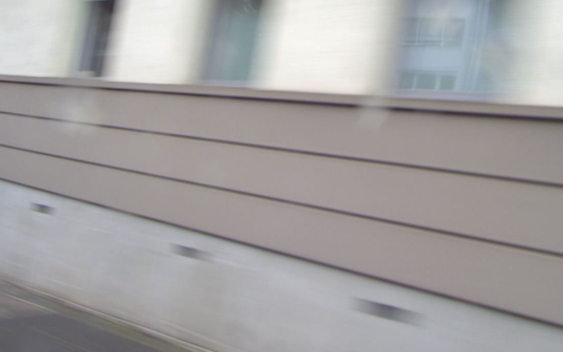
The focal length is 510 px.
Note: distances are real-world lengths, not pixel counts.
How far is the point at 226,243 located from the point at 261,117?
115cm

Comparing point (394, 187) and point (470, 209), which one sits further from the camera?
point (394, 187)

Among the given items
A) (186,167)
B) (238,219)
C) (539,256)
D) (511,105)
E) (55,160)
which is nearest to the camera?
(539,256)

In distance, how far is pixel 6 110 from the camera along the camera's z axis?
709 centimetres

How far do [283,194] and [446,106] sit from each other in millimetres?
1536

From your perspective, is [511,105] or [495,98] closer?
[511,105]

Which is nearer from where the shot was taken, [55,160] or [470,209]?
[470,209]

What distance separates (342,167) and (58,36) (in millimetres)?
4496

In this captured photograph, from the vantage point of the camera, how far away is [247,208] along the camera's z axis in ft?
14.8

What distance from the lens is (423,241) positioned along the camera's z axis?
3.55 m

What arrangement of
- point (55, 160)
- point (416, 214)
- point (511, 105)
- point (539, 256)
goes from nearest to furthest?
point (539, 256) → point (511, 105) → point (416, 214) → point (55, 160)

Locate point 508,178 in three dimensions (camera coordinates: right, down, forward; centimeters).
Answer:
(153, 1, 331)

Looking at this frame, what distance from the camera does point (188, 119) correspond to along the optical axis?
5110 mm

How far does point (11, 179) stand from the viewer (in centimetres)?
676

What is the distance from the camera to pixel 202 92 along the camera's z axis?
504 cm

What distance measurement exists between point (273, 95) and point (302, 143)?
0.54 m

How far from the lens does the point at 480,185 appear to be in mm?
3402

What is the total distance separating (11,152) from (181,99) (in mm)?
3050

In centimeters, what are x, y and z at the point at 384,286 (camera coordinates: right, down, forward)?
(78, 80, 371)

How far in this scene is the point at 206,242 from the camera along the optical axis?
15.7ft

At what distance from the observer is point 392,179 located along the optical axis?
12.4 ft

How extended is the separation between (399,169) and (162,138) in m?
2.61

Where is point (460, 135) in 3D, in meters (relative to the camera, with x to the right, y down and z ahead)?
(1.27, -0.28, 3.55)
